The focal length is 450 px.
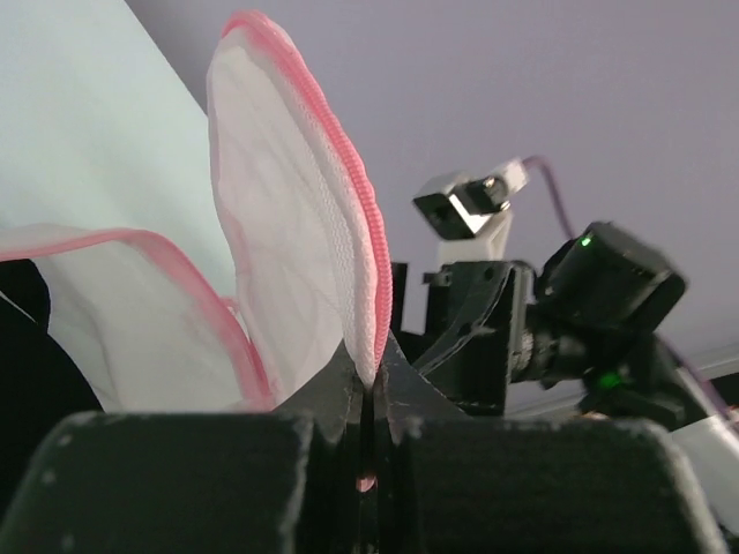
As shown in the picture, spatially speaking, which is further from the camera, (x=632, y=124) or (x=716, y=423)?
(x=632, y=124)

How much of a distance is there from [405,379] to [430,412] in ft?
0.056

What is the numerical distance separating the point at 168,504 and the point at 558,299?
305 mm

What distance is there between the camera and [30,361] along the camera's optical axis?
220mm

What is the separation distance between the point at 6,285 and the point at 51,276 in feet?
0.109

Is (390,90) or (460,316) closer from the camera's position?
(460,316)

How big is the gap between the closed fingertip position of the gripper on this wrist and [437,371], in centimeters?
10.2

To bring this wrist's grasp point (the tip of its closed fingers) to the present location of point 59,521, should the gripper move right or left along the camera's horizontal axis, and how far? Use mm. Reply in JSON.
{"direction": "left", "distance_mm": 19}

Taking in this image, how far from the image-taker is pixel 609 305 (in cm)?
28.8

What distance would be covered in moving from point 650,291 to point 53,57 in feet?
1.587

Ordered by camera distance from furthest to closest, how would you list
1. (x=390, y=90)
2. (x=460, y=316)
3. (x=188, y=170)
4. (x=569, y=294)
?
1. (x=390, y=90)
2. (x=188, y=170)
3. (x=569, y=294)
4. (x=460, y=316)

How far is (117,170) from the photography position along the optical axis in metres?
0.375

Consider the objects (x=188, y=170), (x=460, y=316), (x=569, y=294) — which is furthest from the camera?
(x=188, y=170)

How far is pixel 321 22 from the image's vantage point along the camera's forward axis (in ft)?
1.686

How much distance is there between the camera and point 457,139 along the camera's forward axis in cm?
57.5

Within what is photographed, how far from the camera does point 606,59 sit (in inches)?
19.60

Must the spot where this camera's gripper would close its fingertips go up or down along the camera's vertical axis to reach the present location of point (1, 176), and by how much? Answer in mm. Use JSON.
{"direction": "up", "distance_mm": 85}

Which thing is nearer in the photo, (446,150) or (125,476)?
(125,476)

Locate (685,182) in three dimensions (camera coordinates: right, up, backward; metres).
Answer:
(0.399, 0.125, -0.571)

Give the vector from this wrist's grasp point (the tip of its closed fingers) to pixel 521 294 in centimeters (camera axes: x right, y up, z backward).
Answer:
(8.3, 1.0, -9.9)

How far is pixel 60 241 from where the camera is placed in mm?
279

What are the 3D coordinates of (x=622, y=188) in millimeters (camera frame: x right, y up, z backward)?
(327, 121, -586)

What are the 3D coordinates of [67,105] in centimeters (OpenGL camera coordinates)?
(-24.6, 14.1, -35.9)

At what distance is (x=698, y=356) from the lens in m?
0.728

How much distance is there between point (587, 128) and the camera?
0.544 meters

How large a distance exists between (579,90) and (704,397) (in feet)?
1.196

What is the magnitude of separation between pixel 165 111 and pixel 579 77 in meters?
0.457
